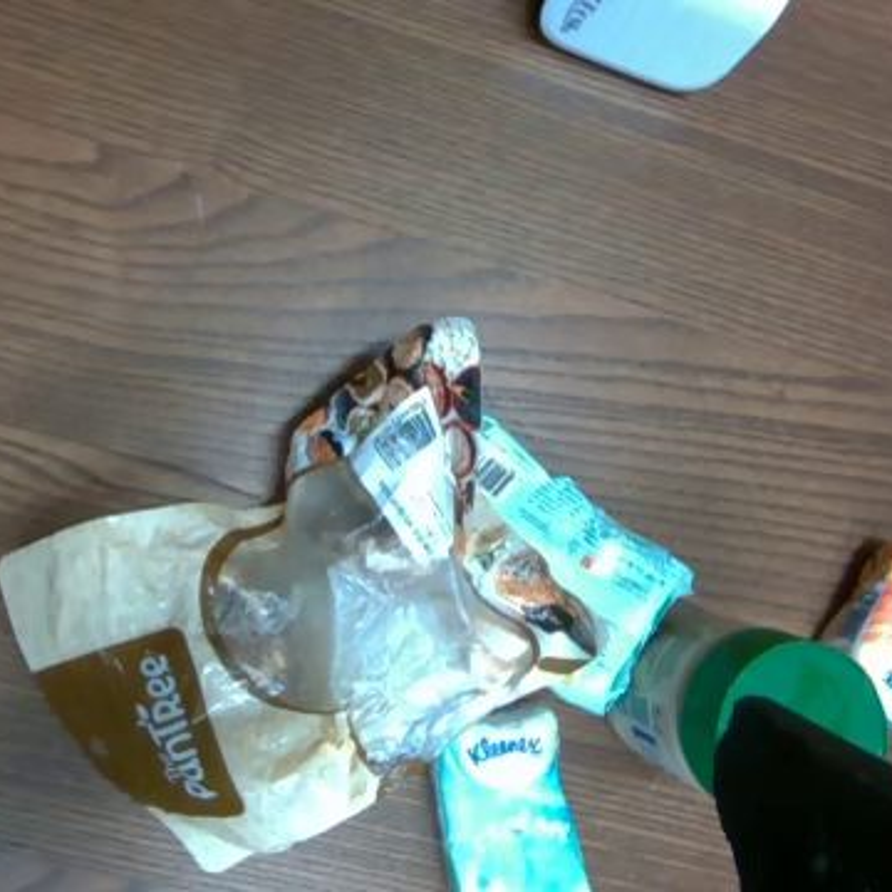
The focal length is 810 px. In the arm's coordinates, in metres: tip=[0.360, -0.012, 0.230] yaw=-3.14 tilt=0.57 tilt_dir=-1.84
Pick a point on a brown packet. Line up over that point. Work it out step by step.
Brown packet: pixel (268, 647)
Going straight down, the gripper lands at: (236, 591)
Offset right in the image ≈ 0.011 m
Offset up in the image ≈ -0.019 m
Image right, in the arm's axes = (cos(yaw), sin(yaw)) = (cos(-3.14), sin(-3.14)) = (-1.000, -0.002)
Image up, in the arm's axes = (-sin(yaw), cos(yaw)) = (0.002, -1.000)
Move = offset right * image right + offset up * image up = 0.011 * (-1.000, -0.002) + (-0.019) * (0.002, -1.000) = (-0.011, 0.019) m
New position = tip + move = (0.360, -0.012) + (-0.011, 0.019) = (0.349, 0.007) m
Length of the move = sqrt((-0.011)^2 + 0.019^2) = 0.022 m
Lined up already (within 0.02 m)? 0.022 >= 0.02, so no
